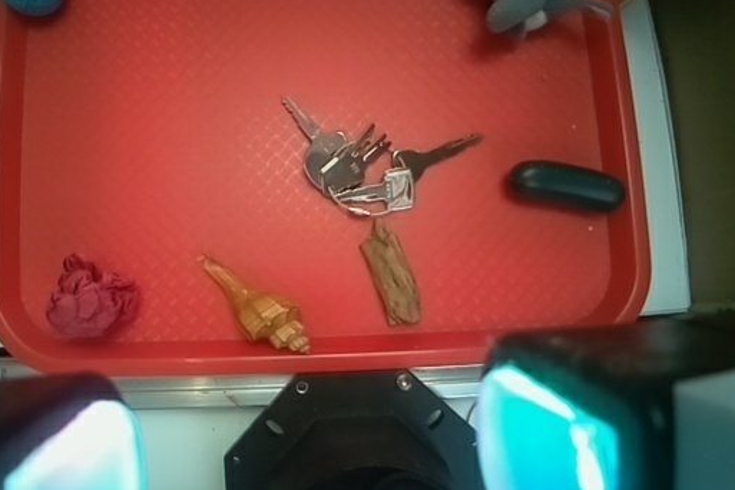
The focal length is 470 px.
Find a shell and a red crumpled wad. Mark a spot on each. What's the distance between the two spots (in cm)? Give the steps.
Shell: at (257, 307), depth: about 27.9 cm
Red crumpled wad: at (90, 297), depth: about 26.9 cm
Difference across the image: about 9.5 cm
Depth difference = 27.9 - 26.9 = 1.0 cm
Distance = sqrt(difference across the image^2 + depth difference^2) = sqrt(9.5^2 + 1.0^2) = 9.6 cm
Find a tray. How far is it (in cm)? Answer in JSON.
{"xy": [6, 175], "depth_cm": 28.8}
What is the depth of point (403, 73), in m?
0.30
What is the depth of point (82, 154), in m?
0.30
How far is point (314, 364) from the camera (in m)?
0.28
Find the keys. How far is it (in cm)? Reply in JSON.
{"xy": [358, 164], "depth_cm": 29.7}
